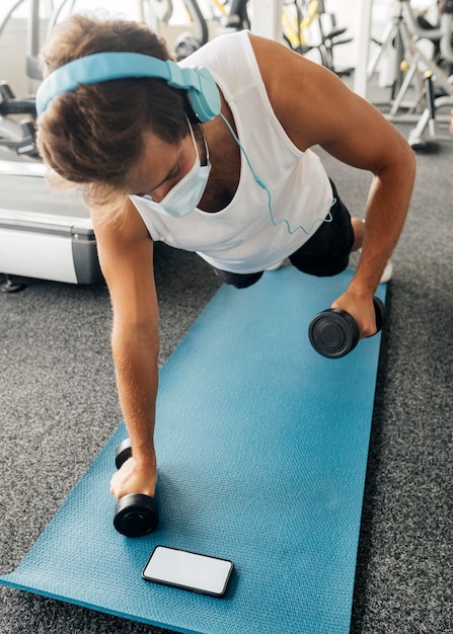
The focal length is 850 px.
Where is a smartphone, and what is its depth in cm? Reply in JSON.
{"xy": [189, 570], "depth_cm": 137.7}
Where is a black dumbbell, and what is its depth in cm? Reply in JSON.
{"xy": [134, 504], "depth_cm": 141.3}
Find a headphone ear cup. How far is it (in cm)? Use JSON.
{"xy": [205, 96], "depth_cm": 120.3}
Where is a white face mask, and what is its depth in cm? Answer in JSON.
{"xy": [184, 188], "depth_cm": 128.7}
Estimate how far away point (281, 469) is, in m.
1.582
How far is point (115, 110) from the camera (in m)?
1.109
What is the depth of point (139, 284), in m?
1.437
